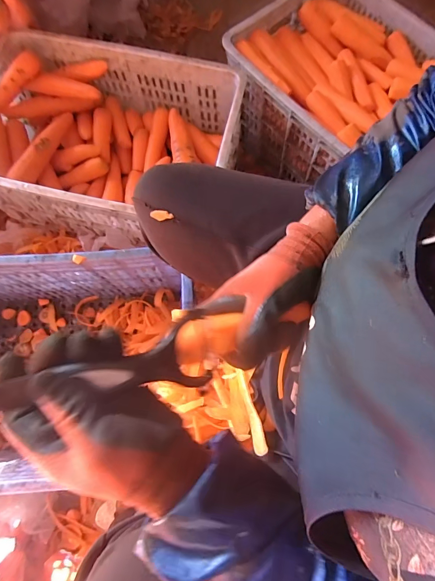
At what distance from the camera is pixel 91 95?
79.2 cm

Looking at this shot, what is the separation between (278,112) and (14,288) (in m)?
0.680

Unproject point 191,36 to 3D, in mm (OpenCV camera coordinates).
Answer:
(-82, -860, 1156)

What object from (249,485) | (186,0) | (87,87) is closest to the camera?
(249,485)

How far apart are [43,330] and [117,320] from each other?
17.1cm

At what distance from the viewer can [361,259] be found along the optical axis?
216 millimetres

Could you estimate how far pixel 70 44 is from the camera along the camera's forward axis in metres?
0.774

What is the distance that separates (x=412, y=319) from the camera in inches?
7.17

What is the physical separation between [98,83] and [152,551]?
3.127ft

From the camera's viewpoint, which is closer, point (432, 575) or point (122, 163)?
point (432, 575)

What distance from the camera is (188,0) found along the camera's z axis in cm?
120.7

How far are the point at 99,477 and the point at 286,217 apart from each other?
324 mm

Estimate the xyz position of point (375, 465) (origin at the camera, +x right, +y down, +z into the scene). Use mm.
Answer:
(90, 98, 199)

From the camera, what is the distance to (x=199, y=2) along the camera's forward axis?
4.027ft

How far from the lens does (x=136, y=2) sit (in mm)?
1029

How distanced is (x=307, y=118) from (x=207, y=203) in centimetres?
38.2

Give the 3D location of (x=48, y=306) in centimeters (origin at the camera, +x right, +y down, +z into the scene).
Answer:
(-39.5, 3.2, 86.3)

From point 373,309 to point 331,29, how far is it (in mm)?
861

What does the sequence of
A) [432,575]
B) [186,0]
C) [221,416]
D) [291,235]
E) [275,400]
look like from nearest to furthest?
1. [432,575]
2. [291,235]
3. [275,400]
4. [221,416]
5. [186,0]

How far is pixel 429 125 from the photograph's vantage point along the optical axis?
0.949 ft

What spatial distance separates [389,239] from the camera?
0.651ft

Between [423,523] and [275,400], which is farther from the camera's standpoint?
[275,400]

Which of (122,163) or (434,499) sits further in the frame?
(122,163)
